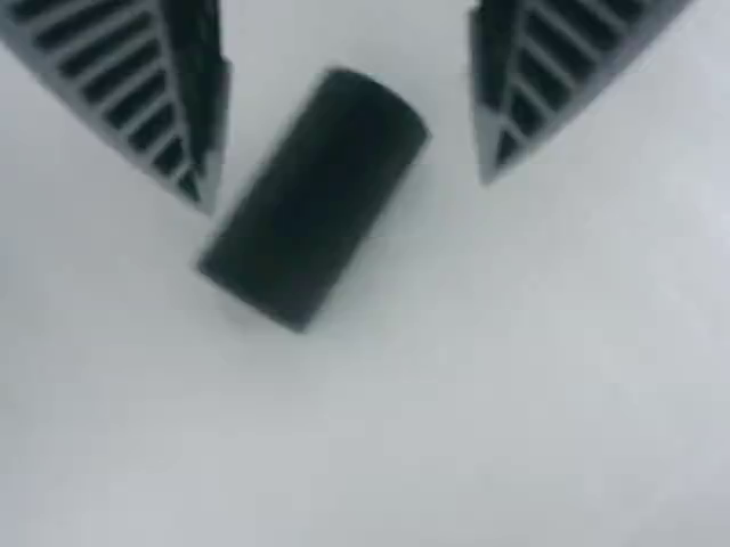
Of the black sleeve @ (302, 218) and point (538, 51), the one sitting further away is the black sleeve @ (302, 218).
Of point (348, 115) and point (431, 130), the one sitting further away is point (431, 130).
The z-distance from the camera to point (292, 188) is 5.2 inches.
